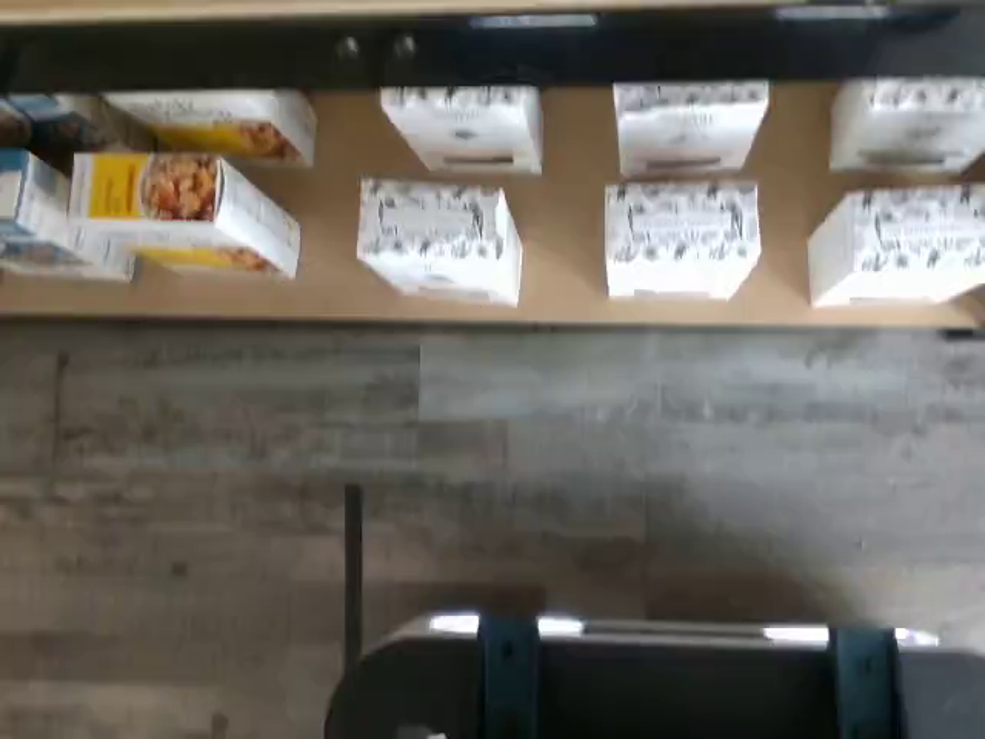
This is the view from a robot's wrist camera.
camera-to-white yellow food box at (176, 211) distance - 79 cm
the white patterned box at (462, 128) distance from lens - 86 cm
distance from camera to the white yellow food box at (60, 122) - 90 cm
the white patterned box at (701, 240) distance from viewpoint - 75 cm
